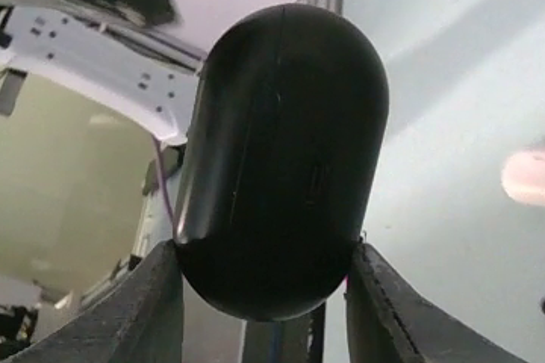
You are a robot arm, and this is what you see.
Q1. The case near (283, 156): how wide?
A) 19 mm
B) 38 mm
A1. B

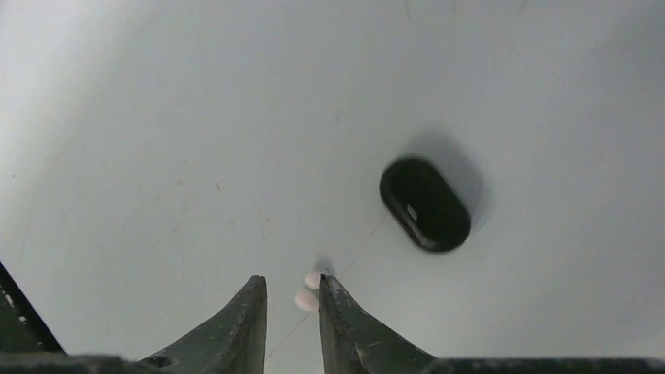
Q2. The black case near (423, 204): how wide?
A) 19 mm
B) 10 mm
C) 38 mm
D) 75 mm
A2. C

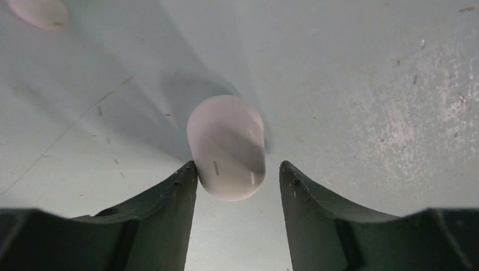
Q3. The white oval charging case near (226, 147): how wide?
A) 83 mm
B) 41 mm
A3. B

